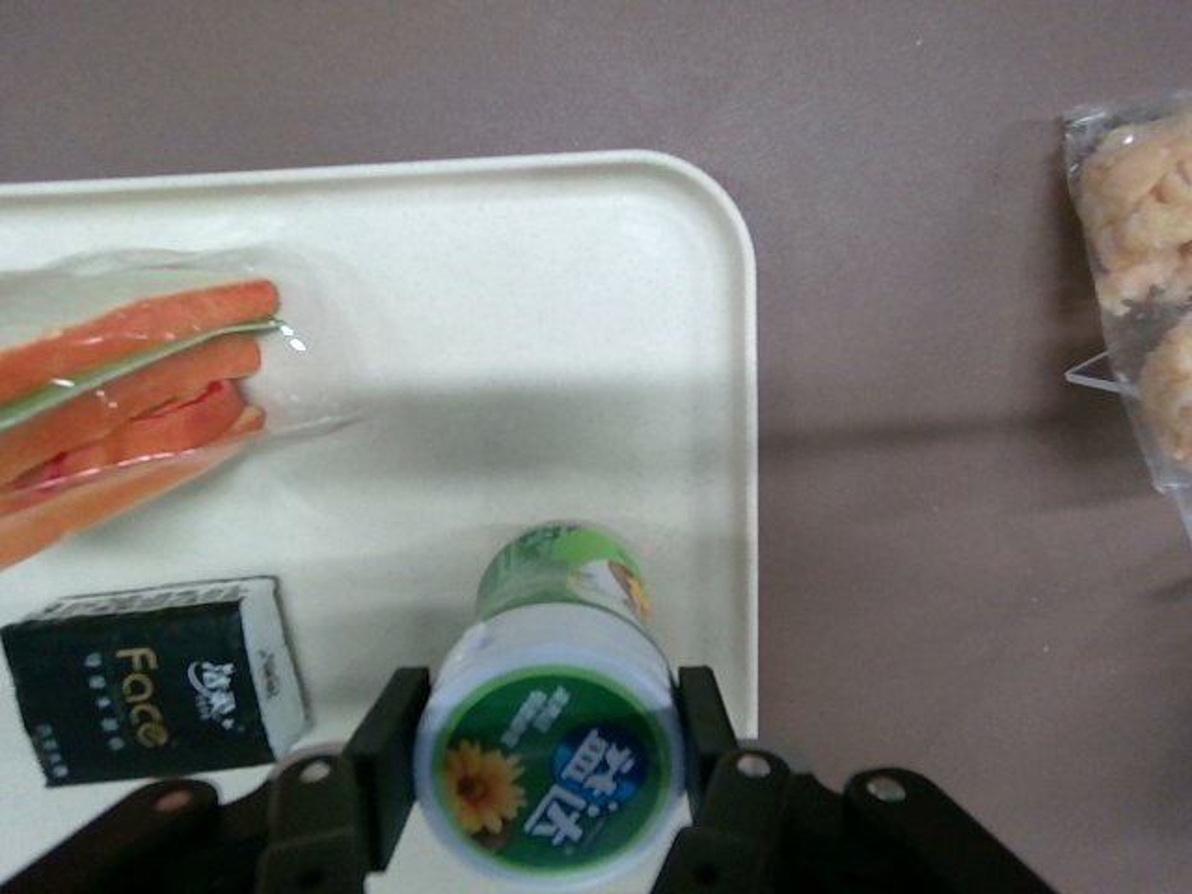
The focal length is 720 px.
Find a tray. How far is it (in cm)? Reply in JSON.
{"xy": [544, 311], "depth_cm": 21.5}
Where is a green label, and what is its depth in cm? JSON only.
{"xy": [552, 762], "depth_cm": 13.7}
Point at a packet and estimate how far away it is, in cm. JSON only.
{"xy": [151, 362], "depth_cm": 17.9}
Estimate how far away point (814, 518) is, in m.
0.23
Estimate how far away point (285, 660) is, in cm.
22.9
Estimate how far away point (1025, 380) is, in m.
0.22
